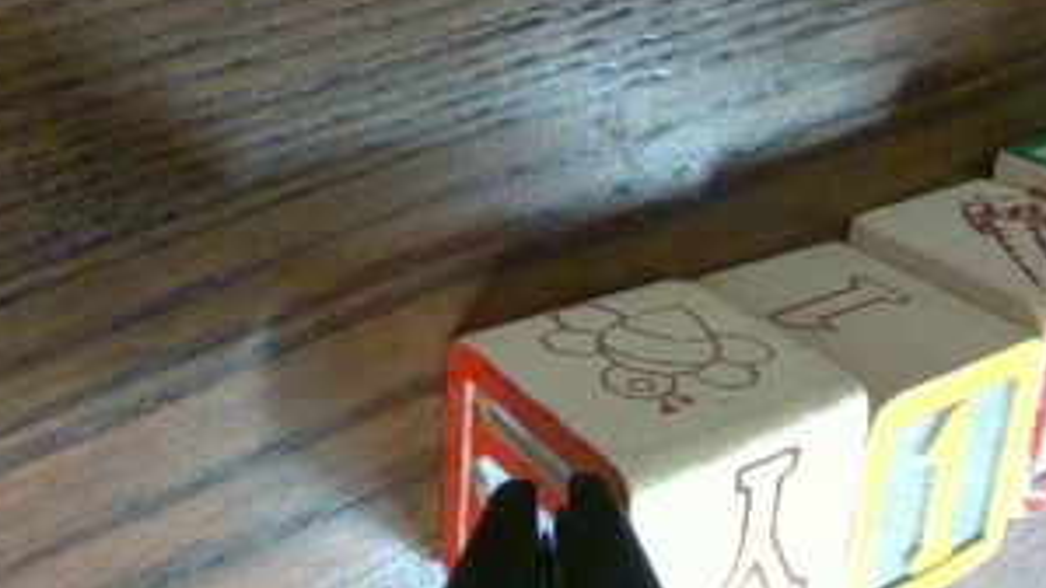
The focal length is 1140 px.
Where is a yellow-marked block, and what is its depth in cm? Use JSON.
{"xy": [946, 362], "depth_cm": 12.1}
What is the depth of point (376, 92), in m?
0.104
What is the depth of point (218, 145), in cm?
9.7
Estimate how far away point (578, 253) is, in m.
0.124
